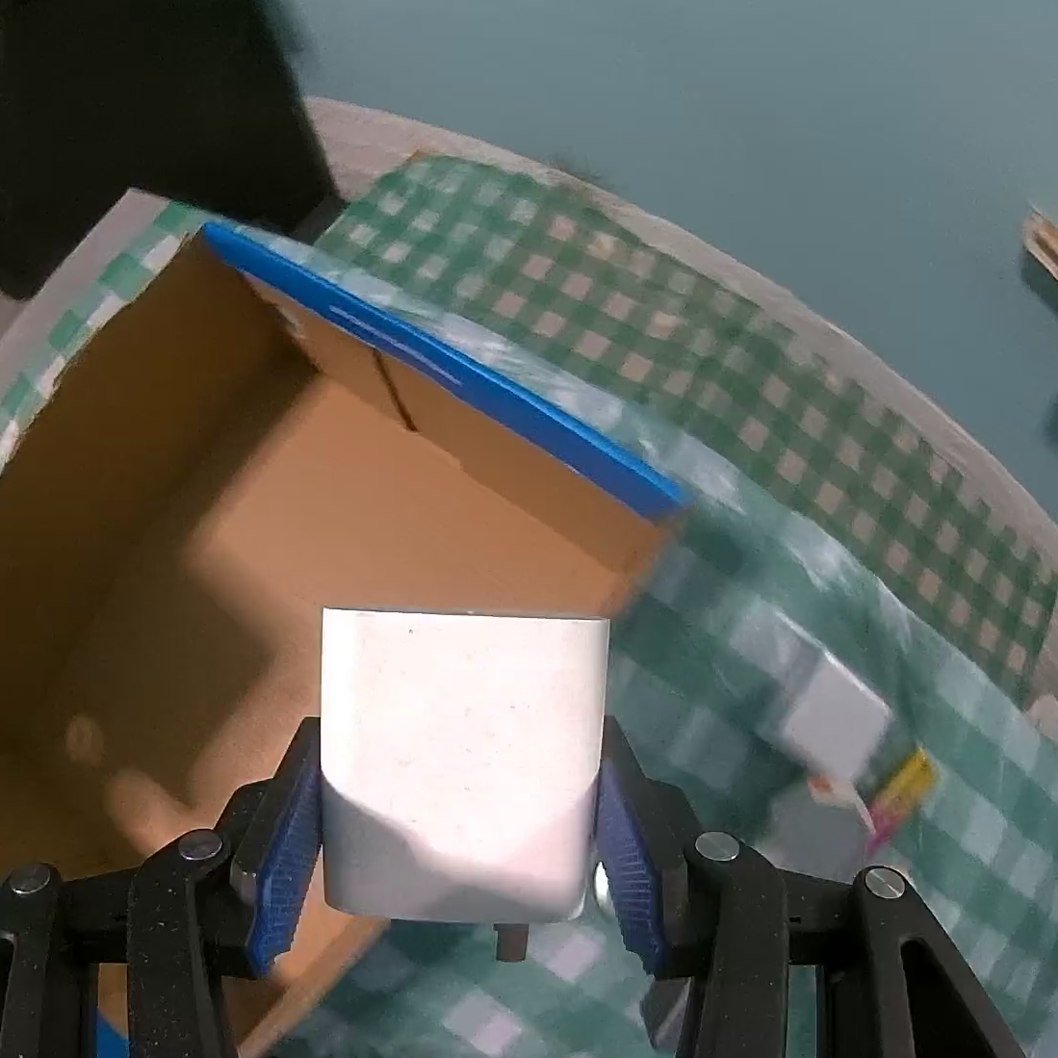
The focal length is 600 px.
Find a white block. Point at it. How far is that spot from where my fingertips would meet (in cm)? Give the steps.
Where the fingertips would meet: pixel (464, 747), depth ≈ 12.9 cm
White block: pixel (459, 727), depth ≈ 9.6 cm
Forward = object depth − fingertip depth = 9.6 − 12.9 = -3.3 cm
Right of the fingertips ≈ -0.1 cm
Down from the fingertips ≈ -1.3 cm
Distance = √(forward² + right² + down²) = √((-3.3)² + (-0.1)² + (-1.3)²) = 3.5 cm
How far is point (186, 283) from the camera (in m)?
0.215
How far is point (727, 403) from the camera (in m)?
0.597
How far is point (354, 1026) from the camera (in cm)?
23.8
